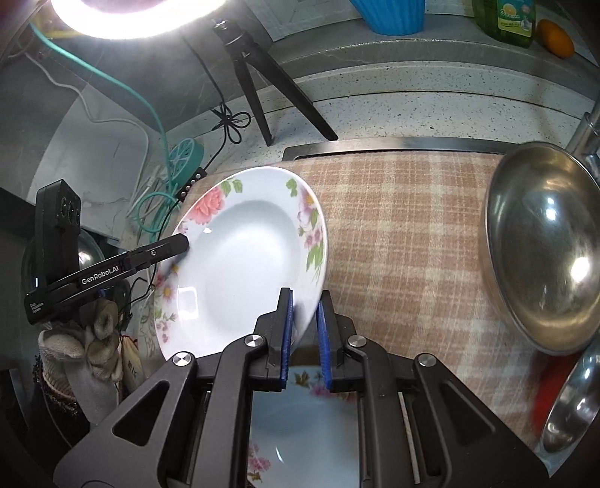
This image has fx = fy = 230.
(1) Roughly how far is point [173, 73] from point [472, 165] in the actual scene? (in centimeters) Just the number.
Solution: 48.1
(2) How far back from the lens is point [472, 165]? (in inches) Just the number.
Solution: 6.9
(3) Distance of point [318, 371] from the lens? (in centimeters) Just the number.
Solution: 15.9
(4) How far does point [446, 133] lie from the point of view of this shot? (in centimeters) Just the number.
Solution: 22.6
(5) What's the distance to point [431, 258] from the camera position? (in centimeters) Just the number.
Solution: 17.2
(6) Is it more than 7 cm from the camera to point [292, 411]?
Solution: yes
